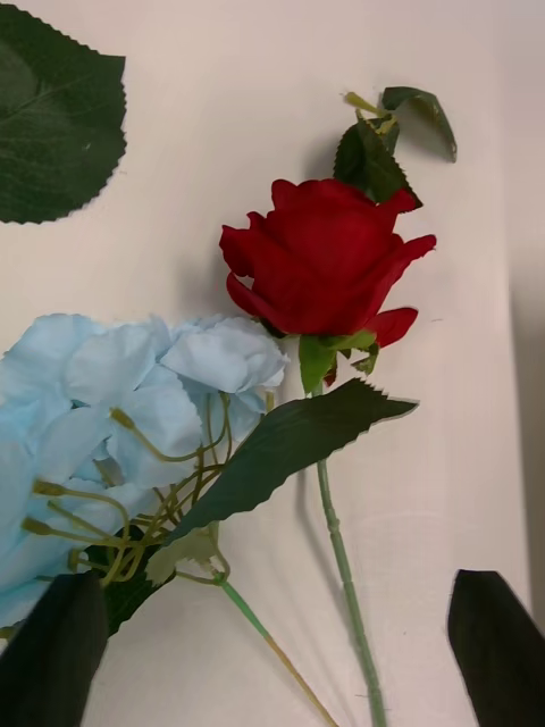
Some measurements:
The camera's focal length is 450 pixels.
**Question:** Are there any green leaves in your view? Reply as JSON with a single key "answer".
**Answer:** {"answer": "yes"}

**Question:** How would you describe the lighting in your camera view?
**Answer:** Dim and warm, with soft shadows

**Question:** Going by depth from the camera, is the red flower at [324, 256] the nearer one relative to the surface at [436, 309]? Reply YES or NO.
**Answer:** YES

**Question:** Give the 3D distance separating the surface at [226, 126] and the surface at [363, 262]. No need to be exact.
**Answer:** 5 in

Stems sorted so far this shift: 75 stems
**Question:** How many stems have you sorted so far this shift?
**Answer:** I have sorted 75 stems so far this shift.

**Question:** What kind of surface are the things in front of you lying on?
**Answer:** A plain, pale, off-white surface

